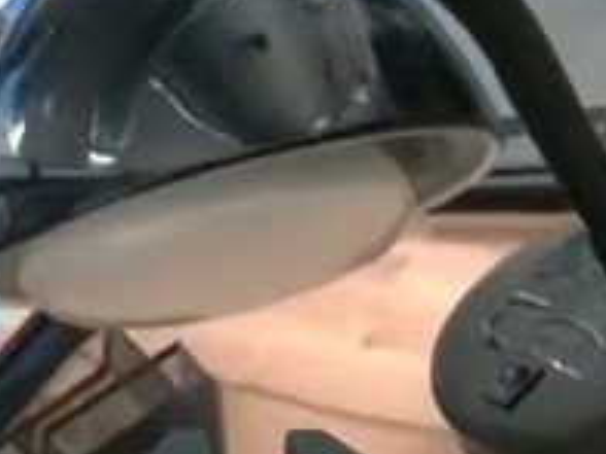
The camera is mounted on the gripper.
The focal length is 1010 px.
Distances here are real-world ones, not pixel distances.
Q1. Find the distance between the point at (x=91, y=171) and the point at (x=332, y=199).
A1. 47 mm.

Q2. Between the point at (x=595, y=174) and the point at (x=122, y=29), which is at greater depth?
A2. The point at (x=595, y=174).

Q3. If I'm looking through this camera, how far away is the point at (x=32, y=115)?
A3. 187 mm.

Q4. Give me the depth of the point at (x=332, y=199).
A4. 196 mm.

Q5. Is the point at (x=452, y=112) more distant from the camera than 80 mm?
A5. Yes.

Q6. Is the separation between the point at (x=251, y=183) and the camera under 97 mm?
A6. No.

